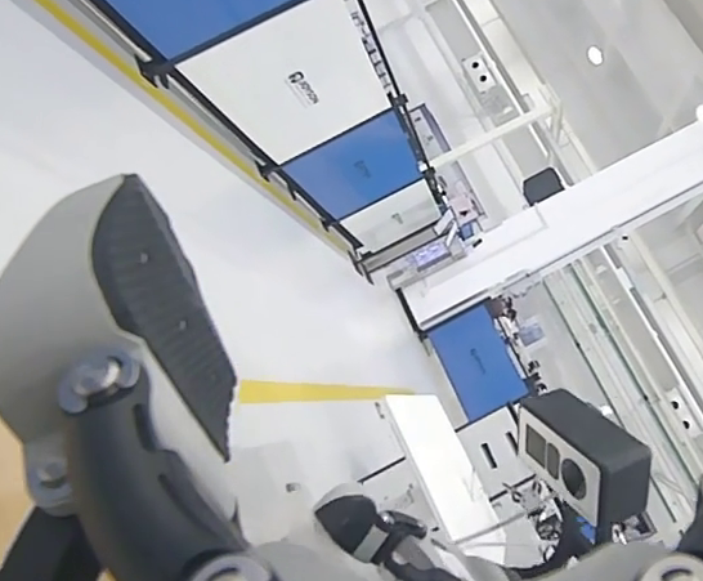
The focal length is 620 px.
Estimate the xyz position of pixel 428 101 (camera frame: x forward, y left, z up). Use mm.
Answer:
(9472, -1191, 2995)

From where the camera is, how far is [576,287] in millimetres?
10497

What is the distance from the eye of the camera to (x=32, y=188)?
184.3 cm

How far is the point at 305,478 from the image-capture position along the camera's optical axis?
9.047ft

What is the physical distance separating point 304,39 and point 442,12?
23.671ft

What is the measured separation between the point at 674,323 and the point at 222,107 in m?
8.86

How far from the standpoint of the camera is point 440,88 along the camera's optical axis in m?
9.48

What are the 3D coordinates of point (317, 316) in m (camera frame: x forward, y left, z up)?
(4.213, 0.213, -0.163)

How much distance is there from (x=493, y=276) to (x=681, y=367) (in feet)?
14.76

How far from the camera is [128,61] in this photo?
292.0 centimetres

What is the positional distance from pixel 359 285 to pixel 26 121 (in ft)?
14.62

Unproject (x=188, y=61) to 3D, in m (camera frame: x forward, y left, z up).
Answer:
(3.146, 0.834, 1.162)

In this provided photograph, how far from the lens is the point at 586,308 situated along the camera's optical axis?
10.45 meters

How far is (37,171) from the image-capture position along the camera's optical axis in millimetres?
1914

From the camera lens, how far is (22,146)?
188.2 cm

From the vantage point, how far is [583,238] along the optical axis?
731.9 centimetres

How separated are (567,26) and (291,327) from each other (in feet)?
26.60
